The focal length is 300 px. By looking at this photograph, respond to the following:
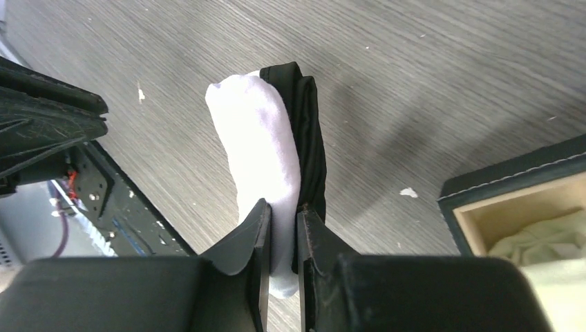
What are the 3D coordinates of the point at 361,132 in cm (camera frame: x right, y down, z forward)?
(4.9, -2.5, 20.3)

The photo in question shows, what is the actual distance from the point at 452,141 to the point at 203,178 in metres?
0.21

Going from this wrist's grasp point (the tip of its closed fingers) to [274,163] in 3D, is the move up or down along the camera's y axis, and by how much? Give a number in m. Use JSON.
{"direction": "up", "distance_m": 0.021}

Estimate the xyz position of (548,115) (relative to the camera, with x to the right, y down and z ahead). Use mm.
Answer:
(133, -28, 152)

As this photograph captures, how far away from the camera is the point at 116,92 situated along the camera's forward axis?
0.34 meters

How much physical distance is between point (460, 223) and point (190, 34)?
0.840ft

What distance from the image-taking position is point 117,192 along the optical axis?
369mm

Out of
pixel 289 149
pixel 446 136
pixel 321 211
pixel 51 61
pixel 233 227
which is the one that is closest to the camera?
pixel 289 149

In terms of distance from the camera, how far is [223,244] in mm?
89

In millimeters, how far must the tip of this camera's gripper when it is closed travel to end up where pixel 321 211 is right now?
20

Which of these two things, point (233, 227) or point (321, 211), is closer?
point (321, 211)

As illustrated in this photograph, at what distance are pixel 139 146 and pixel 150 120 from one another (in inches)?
1.50

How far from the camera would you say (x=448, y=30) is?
0.17 metres

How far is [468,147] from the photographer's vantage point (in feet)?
0.57

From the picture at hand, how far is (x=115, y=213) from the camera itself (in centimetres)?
37.8

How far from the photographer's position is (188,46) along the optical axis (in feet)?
0.88

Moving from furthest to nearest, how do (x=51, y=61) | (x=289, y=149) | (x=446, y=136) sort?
1. (x=51, y=61)
2. (x=446, y=136)
3. (x=289, y=149)

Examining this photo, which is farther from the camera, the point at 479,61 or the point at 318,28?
the point at 318,28

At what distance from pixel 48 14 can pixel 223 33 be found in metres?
0.30

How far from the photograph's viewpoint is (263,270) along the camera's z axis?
0.09 metres

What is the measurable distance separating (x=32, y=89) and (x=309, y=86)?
15.4 centimetres

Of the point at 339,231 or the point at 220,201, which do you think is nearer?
the point at 339,231

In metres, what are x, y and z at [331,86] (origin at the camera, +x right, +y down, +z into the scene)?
(0.029, -0.058, 0.208)

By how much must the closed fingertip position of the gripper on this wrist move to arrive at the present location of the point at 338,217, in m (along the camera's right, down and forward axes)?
(0.040, 0.018, 0.073)

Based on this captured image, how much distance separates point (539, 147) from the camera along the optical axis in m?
0.16

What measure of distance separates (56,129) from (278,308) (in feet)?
0.71

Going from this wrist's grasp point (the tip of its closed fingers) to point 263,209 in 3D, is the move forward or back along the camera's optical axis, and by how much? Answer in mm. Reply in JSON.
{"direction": "back", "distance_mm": 25}
